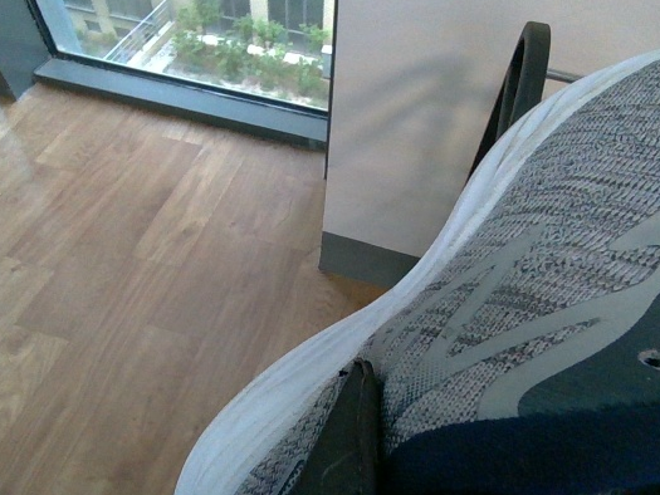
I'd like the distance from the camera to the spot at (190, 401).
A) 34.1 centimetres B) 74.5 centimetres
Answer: B)
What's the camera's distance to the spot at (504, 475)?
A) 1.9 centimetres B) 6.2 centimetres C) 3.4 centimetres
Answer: B)
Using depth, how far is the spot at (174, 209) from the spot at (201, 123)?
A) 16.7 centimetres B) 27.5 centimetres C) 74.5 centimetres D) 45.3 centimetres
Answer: B)
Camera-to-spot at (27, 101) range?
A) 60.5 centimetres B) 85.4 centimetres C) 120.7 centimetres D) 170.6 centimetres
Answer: C)
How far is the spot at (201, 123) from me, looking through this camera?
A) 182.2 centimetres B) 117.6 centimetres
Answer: B)
